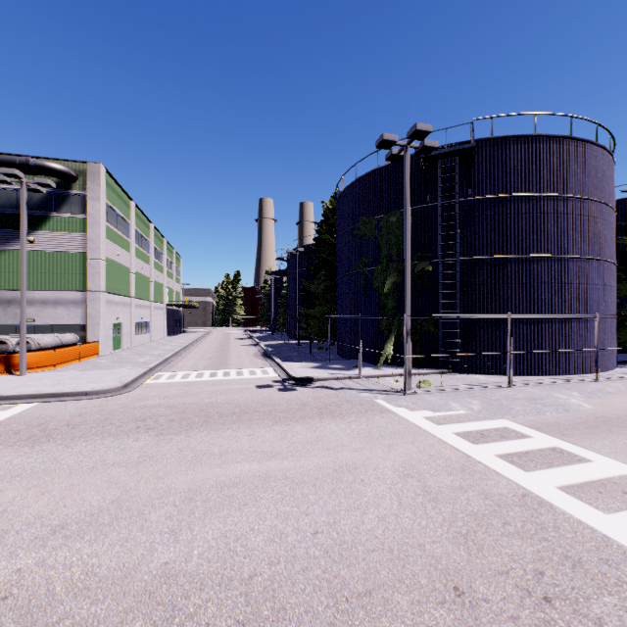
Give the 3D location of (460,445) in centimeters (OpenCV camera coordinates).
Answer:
(362, 323, 769)

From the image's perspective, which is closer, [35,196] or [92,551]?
[92,551]

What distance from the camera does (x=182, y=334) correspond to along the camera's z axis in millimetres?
55375

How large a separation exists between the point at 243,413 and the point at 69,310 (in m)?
21.7

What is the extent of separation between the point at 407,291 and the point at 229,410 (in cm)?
797

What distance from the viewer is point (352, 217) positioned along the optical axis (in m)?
21.5

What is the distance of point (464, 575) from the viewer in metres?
3.83

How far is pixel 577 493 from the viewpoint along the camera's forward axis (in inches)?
220

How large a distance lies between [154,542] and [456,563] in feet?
13.4

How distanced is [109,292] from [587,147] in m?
33.3

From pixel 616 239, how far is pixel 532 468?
28379 millimetres

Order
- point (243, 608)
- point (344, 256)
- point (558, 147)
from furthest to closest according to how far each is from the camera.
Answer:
point (344, 256) → point (558, 147) → point (243, 608)

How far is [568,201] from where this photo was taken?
1606cm

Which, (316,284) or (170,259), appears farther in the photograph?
(170,259)

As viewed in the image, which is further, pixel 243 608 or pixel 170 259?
pixel 170 259

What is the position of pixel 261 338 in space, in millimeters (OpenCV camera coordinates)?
(-7863, 3748, 47031)

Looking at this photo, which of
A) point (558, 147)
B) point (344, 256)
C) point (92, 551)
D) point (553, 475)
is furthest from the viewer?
point (344, 256)

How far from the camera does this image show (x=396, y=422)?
9.34 metres

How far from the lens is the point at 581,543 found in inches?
172

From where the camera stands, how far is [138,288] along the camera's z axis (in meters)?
34.9

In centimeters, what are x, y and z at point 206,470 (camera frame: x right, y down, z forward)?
(-221, 324, 646)

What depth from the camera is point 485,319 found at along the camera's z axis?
16156 millimetres

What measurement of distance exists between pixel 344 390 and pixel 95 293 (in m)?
21.9
